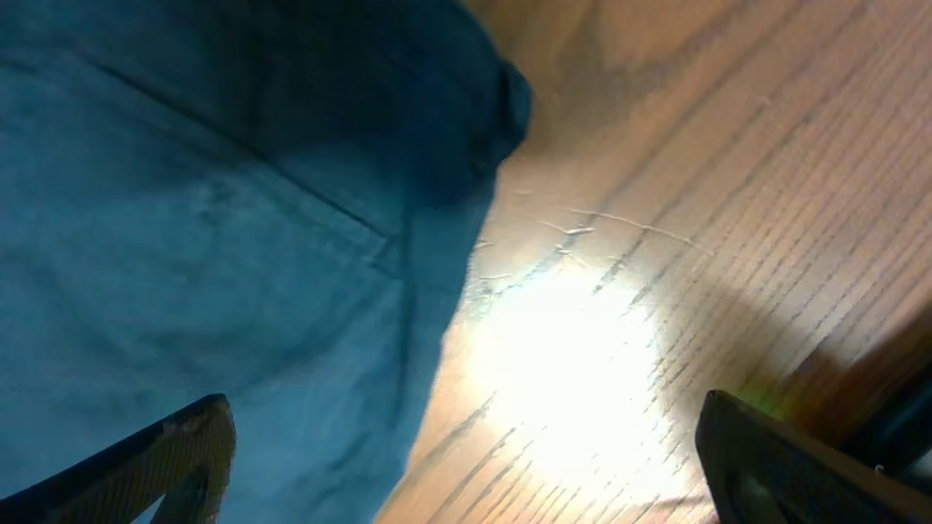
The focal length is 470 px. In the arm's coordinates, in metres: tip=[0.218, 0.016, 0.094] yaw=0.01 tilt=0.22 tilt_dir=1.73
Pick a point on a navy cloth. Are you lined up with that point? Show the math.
Navy cloth: at (257, 144)
Where the gripper would land: (471, 289)
Gap right in the picture ≈ -0.085 m
Gap up in the picture ≈ 0.059 m
Picture right, in the arm's axes = (cos(yaw), sin(yaw)) = (cos(0.01), sin(0.01)) = (1.000, 0.010)
Picture up, in the arm's axes = (-sin(yaw), cos(yaw)) = (-0.010, 1.000)
Move = gap right × picture right + gap up × picture up = -0.085 × (1.000, 0.010) + 0.059 × (-0.010, 1.000) = (-0.086, 0.058) m
Target = tip + move = (0.218, 0.016) + (-0.086, 0.058) = (0.132, 0.074) m
Length of the move = √((-0.086)² + 0.058²) = 0.104 m
Lined up (within 0.02 m)? 0.104 ≥ 0.02, so no
